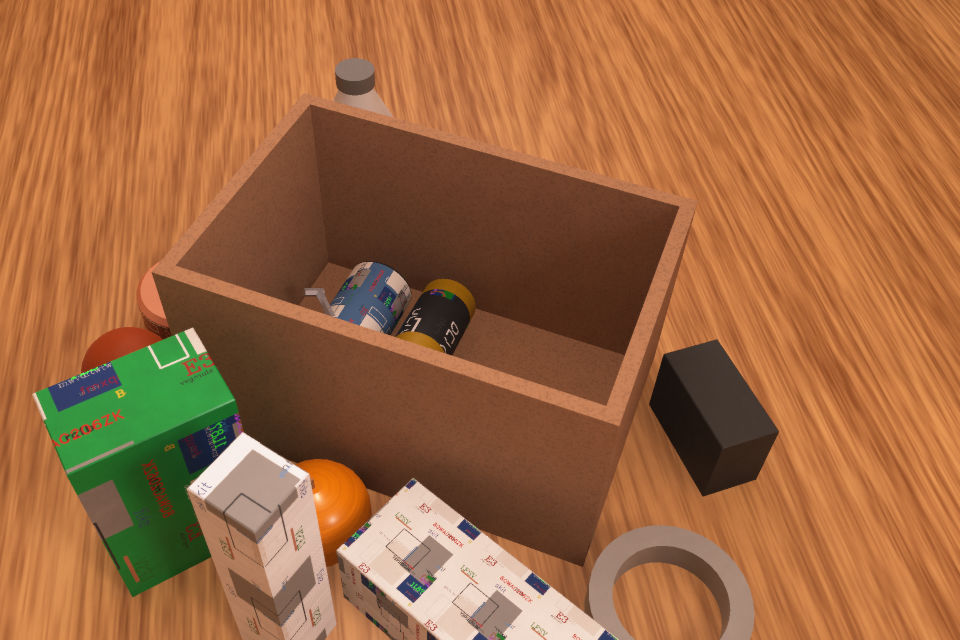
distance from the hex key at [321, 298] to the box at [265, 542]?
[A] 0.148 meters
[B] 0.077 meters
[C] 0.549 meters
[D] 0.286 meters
D
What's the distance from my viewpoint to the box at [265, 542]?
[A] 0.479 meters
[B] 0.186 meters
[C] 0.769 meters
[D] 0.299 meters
A
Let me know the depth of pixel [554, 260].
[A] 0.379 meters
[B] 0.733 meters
B
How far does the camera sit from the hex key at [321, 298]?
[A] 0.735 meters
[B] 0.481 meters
A
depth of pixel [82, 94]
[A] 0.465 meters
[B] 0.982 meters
B
